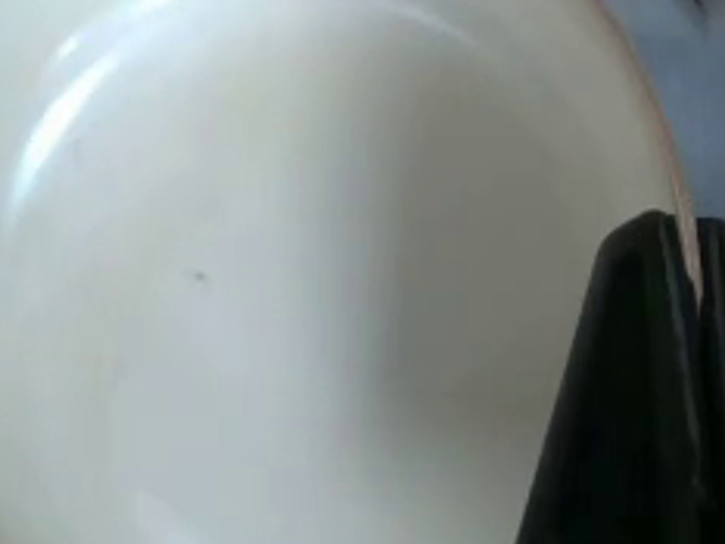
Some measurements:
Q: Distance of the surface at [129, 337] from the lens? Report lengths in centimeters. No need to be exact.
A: roughly 22 cm
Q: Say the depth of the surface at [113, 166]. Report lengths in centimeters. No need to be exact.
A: roughly 22 cm
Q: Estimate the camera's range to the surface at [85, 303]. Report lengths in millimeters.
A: roughly 221 mm
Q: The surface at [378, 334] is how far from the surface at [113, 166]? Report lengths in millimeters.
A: roughly 66 mm
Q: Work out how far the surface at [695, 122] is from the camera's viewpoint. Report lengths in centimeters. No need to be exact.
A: roughly 90 cm
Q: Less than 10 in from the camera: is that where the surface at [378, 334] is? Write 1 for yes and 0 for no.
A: 1
